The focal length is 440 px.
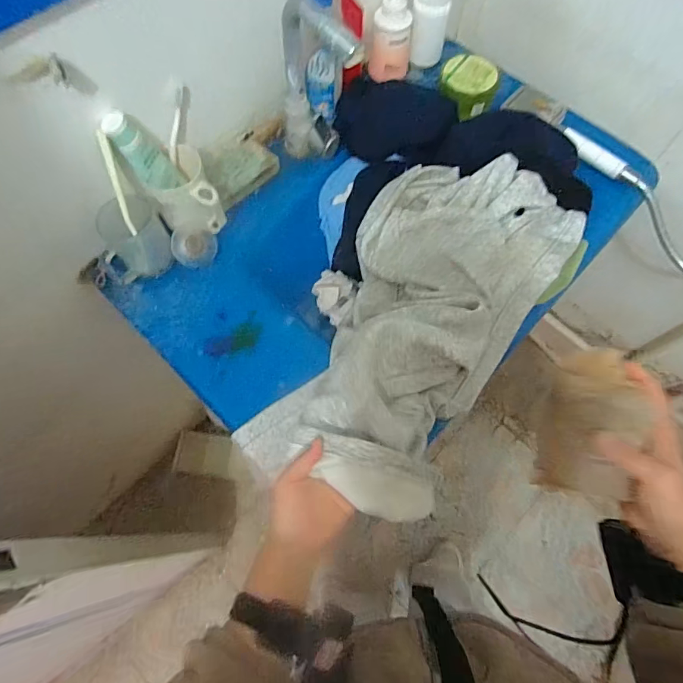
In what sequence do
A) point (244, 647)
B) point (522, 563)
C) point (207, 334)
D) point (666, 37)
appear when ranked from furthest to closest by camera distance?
point (522, 563)
point (666, 37)
point (207, 334)
point (244, 647)

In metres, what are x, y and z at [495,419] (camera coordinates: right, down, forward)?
(0.452, 0.228, 1.299)

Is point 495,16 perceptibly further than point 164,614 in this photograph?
No

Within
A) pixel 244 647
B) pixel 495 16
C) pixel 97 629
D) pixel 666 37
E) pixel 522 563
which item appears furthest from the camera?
pixel 522 563

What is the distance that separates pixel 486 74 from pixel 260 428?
662 mm

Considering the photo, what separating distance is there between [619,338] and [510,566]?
2.222 ft

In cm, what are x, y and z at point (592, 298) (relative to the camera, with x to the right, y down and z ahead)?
(66.7, -11.4, 117.2)

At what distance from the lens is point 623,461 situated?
365 millimetres

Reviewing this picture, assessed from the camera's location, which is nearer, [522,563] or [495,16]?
[495,16]

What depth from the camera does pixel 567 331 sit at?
1243mm

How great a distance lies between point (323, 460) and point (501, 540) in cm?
99.1

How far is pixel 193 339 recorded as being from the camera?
0.60m

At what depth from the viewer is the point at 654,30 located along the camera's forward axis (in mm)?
687

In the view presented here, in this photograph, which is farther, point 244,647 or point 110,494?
point 110,494

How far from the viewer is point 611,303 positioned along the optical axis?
3.740 feet

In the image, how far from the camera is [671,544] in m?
0.35

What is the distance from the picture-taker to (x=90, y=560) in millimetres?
506

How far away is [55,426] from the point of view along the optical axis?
84.6 cm

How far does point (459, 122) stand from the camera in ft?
2.45

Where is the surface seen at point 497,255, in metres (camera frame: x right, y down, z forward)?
(0.207, -0.114, 0.585)

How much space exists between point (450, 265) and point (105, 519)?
1085 mm

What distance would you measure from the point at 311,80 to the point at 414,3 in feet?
0.79

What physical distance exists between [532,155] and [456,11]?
1.254ft
